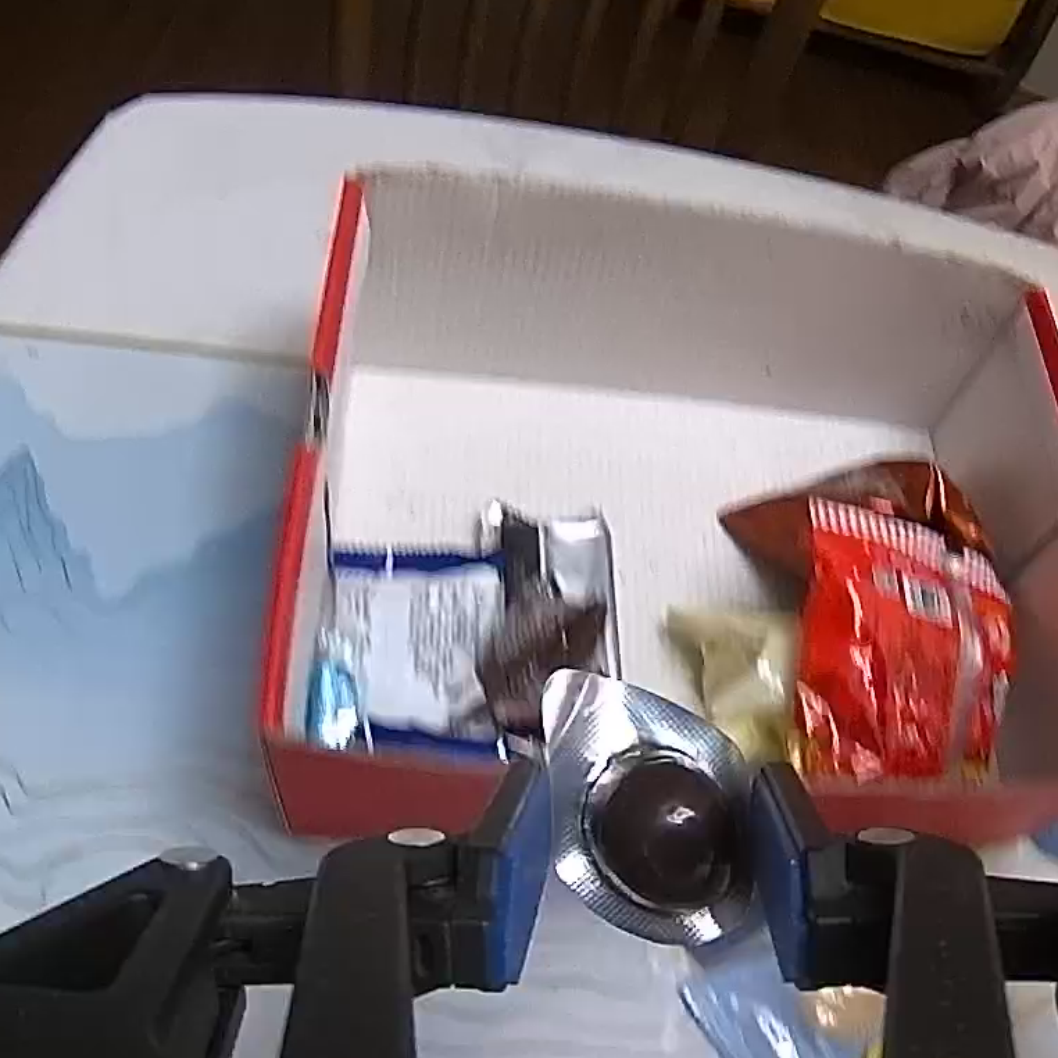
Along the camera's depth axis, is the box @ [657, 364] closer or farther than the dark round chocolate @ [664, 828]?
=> farther
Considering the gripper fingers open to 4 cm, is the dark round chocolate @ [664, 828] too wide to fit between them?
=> no
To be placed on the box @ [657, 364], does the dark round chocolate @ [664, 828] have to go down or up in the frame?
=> up
